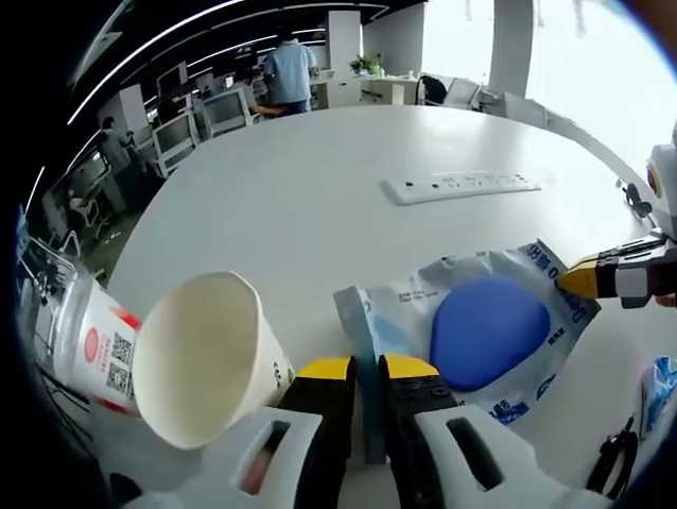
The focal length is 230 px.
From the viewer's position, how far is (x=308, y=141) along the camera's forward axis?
0.411 metres

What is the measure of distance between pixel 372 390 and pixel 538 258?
19.1 cm

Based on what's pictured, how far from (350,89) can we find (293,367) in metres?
3.026

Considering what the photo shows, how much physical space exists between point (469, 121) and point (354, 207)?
61.6 centimetres

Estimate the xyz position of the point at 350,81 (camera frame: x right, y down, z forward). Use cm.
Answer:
(9.3, -216.0, 219.3)

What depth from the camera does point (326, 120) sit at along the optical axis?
1.733 feet

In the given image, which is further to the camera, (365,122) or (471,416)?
(365,122)

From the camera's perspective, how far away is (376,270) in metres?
0.181

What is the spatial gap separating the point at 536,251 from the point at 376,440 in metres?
0.214

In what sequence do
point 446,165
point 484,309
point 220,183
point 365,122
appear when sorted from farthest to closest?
point 365,122 → point 220,183 → point 446,165 → point 484,309

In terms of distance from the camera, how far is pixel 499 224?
0.675ft

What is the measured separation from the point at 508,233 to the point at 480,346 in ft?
0.500

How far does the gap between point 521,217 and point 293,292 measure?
11.06 inches

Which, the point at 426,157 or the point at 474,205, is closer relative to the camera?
the point at 474,205

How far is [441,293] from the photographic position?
0.501 feet

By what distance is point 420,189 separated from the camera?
0.844 feet

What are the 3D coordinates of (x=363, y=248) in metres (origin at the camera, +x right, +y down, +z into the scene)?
(0.022, -0.006, 0.200)

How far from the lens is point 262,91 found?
2.031 meters

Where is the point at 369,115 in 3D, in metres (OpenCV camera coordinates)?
(0.079, -0.394, 0.543)

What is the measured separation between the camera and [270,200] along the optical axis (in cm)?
27.0

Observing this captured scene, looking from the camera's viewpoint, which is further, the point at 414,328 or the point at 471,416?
the point at 414,328

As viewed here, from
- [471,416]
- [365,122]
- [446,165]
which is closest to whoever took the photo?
[471,416]

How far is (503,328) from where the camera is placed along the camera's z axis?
0.120 meters
